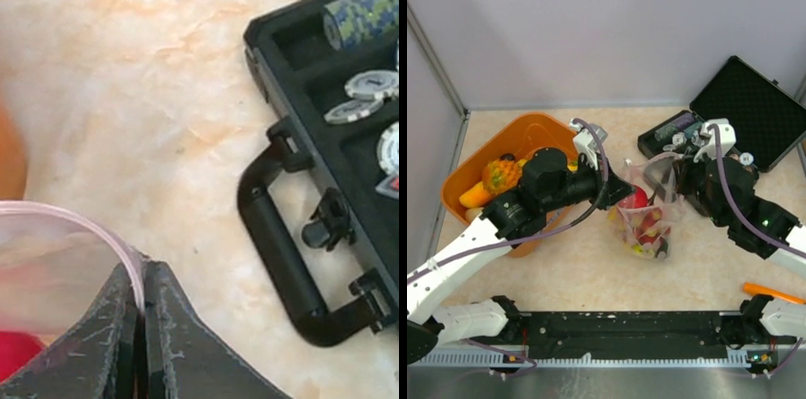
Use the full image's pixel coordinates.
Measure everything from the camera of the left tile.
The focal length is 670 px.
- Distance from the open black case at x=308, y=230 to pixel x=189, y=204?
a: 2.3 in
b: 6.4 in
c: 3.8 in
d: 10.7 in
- c
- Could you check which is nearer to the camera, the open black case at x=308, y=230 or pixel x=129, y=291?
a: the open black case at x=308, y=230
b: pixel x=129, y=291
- b
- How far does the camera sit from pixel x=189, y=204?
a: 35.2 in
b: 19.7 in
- b
